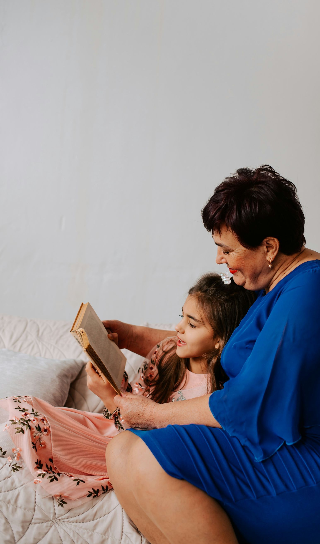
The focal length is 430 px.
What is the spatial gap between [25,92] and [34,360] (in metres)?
1.72

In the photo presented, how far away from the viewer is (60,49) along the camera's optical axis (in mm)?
2537

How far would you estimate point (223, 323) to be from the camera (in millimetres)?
1414

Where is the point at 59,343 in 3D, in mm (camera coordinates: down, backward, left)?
(310, -1865, 435)

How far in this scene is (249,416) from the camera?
3.12 feet

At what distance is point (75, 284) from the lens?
257cm

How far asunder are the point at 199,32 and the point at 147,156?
721 mm

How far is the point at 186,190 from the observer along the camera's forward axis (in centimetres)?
239

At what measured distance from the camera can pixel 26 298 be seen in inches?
104

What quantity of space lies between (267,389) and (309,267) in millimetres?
318

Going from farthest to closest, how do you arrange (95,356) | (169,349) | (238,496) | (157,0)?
(157,0) → (169,349) → (95,356) → (238,496)

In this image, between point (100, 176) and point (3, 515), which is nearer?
point (3, 515)

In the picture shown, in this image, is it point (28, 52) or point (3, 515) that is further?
point (28, 52)

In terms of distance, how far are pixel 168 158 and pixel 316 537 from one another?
192 cm

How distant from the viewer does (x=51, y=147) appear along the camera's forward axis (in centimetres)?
256

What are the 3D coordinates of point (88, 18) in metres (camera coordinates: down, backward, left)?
(-1.47, -2.50, 0.41)

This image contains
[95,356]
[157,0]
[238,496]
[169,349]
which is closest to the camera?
[238,496]

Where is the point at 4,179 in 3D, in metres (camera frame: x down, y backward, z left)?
(-0.56, -2.61, 0.94)

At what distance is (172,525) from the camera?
905mm

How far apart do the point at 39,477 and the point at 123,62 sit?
2193 millimetres

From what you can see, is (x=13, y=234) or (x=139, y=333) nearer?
(x=139, y=333)

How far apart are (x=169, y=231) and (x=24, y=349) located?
1.01m

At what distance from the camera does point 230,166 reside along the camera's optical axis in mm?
2344
